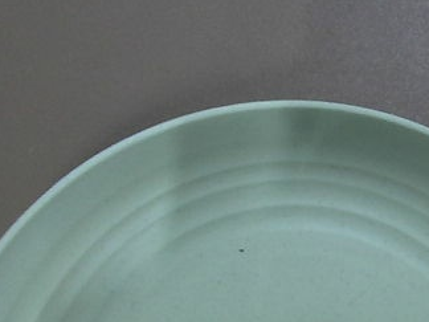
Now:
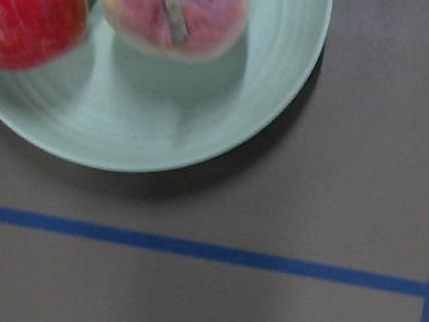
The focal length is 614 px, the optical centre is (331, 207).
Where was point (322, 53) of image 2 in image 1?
out of view
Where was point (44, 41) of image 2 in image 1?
out of view
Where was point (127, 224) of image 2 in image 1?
out of view
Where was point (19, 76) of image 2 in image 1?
out of view
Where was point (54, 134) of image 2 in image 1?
out of view
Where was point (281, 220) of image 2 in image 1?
out of view
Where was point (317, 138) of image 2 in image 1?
out of view
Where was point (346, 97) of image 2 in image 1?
out of view
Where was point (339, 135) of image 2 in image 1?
out of view
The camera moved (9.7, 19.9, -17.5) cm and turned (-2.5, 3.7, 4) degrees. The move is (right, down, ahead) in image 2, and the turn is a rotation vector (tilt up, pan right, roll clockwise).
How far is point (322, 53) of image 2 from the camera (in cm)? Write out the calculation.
Match in image 1: out of view, so can't triangulate
Depth by eye: about 39.8 cm
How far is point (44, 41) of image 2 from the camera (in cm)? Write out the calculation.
Match in image 1: out of view, so can't triangulate
Depth by eye: about 34.3 cm
